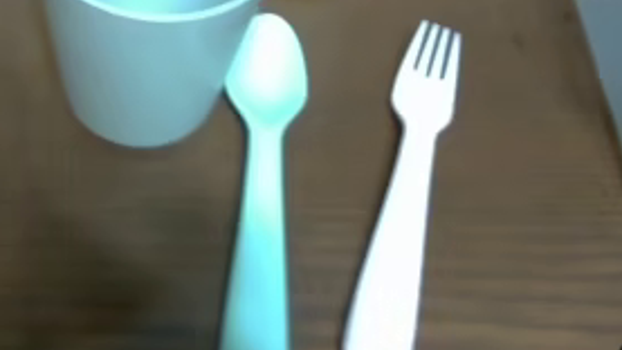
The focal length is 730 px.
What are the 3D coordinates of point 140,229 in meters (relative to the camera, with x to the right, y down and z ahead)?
(-0.060, 0.019, 0.251)

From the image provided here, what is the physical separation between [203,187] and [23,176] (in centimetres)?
6.4

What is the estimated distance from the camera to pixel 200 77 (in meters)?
0.230

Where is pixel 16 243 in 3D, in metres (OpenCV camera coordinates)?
(-0.098, 0.023, 0.237)

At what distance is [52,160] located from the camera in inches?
10.08

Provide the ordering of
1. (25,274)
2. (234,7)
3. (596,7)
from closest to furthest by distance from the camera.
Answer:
(234,7)
(25,274)
(596,7)

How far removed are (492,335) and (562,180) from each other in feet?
0.267

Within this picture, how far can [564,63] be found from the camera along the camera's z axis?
1.151ft

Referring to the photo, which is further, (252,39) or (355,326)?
(252,39)

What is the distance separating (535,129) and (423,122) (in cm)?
5.4

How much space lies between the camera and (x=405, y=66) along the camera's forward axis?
31.7 cm

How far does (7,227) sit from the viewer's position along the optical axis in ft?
0.784

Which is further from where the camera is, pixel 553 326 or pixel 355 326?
pixel 553 326

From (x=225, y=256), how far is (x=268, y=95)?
6.8 centimetres

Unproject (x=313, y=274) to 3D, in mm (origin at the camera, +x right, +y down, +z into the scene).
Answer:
(0, 35, 260)

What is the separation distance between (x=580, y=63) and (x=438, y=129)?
0.096 meters

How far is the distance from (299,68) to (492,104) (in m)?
0.090

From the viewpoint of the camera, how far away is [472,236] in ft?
0.937

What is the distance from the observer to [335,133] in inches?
11.58

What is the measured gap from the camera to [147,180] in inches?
10.29

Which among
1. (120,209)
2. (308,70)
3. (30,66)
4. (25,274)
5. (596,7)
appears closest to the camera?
(25,274)

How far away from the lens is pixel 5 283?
0.752 ft

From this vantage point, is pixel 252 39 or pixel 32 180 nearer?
pixel 32 180
